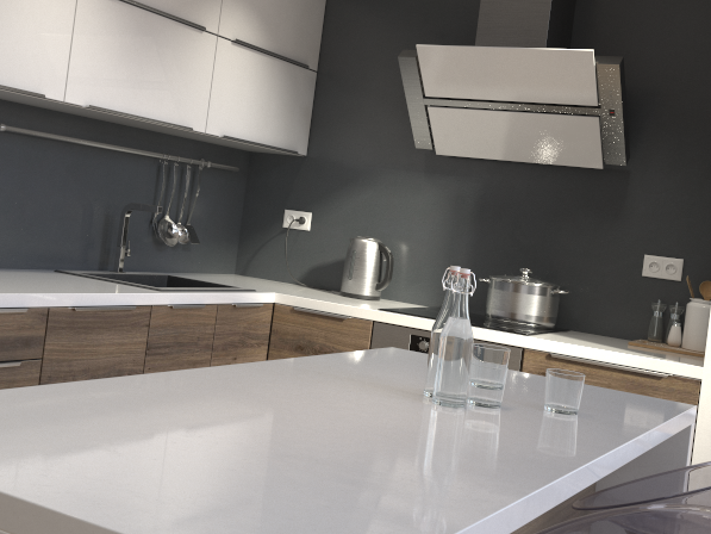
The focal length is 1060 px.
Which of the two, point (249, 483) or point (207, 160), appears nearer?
point (249, 483)

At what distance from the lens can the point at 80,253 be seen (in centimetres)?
410

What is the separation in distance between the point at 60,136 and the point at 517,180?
188 centimetres

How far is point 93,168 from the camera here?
4.10m

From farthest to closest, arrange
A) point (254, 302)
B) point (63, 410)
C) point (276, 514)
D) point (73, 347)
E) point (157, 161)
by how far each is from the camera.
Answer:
point (157, 161) > point (254, 302) > point (73, 347) > point (63, 410) > point (276, 514)

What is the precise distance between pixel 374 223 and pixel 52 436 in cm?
343

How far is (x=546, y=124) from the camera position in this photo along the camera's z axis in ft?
13.8

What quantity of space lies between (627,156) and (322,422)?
2.76 metres

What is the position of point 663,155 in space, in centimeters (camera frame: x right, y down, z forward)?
(120, -44, 420)

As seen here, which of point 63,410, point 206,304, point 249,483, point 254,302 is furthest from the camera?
point 254,302

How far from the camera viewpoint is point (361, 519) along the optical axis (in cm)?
122

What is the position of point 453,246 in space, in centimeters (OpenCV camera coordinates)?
(42, -9, 459)

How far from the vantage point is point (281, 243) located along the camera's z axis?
4.98 m

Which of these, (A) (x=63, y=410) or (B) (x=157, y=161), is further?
(B) (x=157, y=161)

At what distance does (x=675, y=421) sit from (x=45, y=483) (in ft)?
5.15

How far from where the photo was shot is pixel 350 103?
15.8 ft

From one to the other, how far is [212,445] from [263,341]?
2797 millimetres

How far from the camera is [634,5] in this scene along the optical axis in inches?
168

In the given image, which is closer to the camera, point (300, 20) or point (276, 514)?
point (276, 514)

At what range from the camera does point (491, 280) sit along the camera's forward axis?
424cm

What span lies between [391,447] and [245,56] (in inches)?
119

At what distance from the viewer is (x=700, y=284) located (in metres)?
4.11

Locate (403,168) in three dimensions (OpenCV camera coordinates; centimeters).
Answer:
(21, -44, 470)
